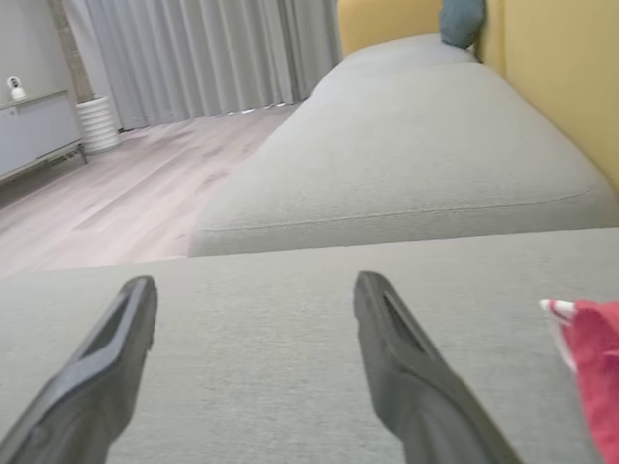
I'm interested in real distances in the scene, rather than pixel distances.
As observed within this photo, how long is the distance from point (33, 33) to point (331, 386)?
3.74 m

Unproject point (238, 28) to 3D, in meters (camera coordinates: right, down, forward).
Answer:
(-0.528, -1.511, 3.661)

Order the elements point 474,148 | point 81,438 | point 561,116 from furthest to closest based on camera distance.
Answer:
point 561,116 → point 474,148 → point 81,438

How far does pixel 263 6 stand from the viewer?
3.58m

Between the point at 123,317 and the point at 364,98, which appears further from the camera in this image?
the point at 364,98

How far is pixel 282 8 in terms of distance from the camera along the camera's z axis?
3573 millimetres

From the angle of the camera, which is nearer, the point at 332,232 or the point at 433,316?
the point at 433,316

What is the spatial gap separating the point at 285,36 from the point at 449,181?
330.6 centimetres

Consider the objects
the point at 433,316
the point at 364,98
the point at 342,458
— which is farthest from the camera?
the point at 364,98

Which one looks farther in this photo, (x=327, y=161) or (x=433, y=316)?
(x=327, y=161)

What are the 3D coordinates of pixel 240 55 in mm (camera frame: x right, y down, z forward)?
(-524, -1338, 3734)

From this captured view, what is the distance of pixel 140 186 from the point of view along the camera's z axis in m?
2.30

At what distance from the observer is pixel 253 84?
3802 mm

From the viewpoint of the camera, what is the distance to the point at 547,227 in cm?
58.8

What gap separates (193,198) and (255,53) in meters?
2.11

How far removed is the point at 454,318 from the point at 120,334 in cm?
26.2

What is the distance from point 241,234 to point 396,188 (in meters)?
0.21

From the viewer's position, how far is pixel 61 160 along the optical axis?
329.1cm

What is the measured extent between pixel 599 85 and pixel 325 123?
464mm

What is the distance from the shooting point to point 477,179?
2.068 ft

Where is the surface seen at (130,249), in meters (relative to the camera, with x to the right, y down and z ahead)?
(-0.593, 0.058, 1.571)

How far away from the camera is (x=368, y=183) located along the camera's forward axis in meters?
0.67

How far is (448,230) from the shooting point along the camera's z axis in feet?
1.98
